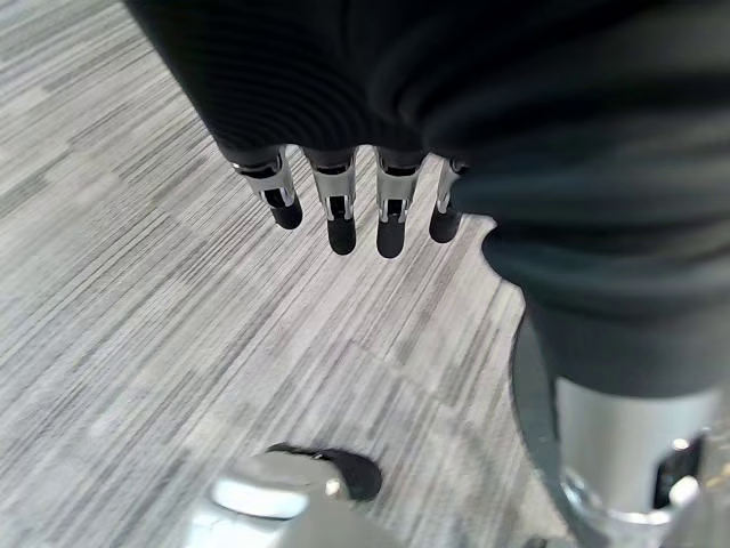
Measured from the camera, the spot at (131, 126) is 23.2 inches away.
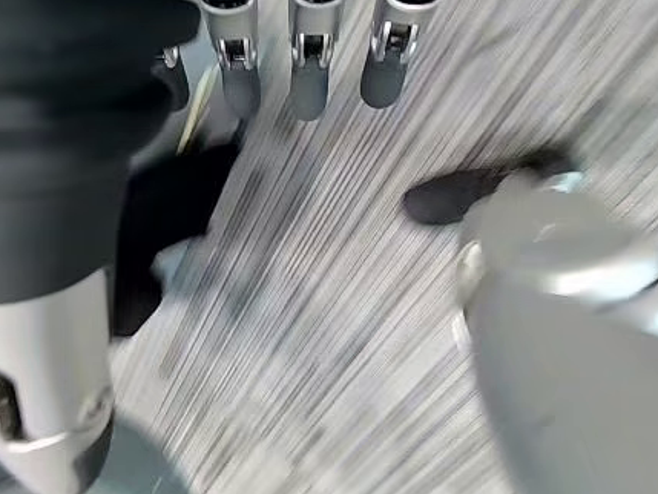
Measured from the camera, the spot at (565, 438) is 7.5 inches away.
